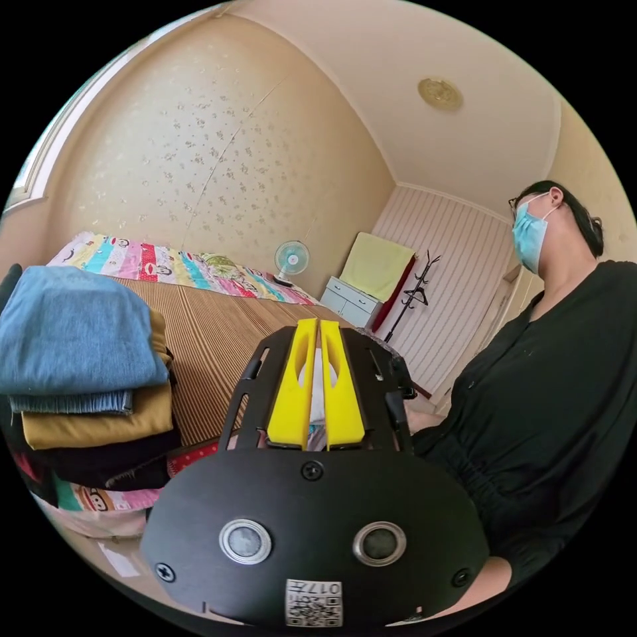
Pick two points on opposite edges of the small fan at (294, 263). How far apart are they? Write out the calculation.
Actual size ≈ 35.6 cm
Edge pixels: (275, 263), (308, 264)
Size in pixels = √((308 − 275)² + (264 − 263)²) = 33 px
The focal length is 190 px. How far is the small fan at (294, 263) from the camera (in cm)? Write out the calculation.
Depth = focal length × actual size ÷ size in pixels = 190 × 35.6 ÷ 33 = 205.0 cm
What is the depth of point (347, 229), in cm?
279.9
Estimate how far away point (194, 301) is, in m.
0.759
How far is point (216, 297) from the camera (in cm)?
92.8
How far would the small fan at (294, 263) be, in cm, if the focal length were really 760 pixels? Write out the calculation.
Depth = focal length × actual size ÷ size in pixels = 760 × 35.6 ÷ 33 = 819.9 cm
